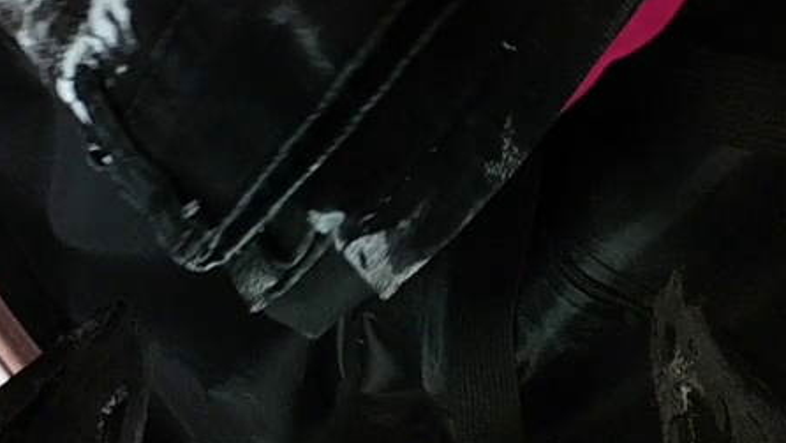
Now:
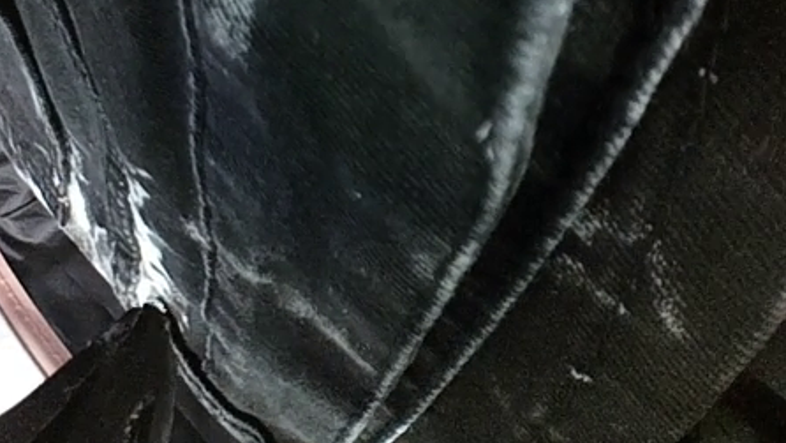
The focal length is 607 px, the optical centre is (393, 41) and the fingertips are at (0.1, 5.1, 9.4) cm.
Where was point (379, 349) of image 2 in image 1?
[354, 34]
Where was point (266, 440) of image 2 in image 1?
[175, 186]
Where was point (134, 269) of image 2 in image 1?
[77, 26]
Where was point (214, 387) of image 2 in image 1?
[133, 135]
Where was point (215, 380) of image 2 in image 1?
[137, 127]
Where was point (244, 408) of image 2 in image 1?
[160, 154]
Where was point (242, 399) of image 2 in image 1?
[161, 144]
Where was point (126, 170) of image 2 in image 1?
out of view
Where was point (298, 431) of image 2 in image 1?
[219, 165]
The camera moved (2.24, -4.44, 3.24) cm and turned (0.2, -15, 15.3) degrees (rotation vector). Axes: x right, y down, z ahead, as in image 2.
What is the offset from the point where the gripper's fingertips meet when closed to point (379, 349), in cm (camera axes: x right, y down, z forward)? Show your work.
Same point in image 1: (354, 34)
Lens distortion: too large to triangulate
Depth by eye ≈ 7.5 cm
Right of the camera ≈ -0.2 cm
Down from the camera ≈ 4.2 cm
From the fingertips = (right, down, depth) - fingertips = (-0.2, 4.2, 7.5) - (0.1, 5.1, 9.4) = (-0.3, -0.9, -1.9) cm
Between the fingers? maybe
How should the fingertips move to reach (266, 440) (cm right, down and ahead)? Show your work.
Same point in image 1: (175, 186)
Lens distortion: too large to triangulate
Depth by eye ≈ 12.1 cm
Right of the camera ≈ -3.0 cm
Down from the camera ≈ 9.5 cm
From the fingertips = (right, down, depth) - fingertips = (-3.0, 9.5, 12.1) - (0.1, 5.1, 9.4) = (-3.1, 4.4, 2.7) cm
Between the fingers? no
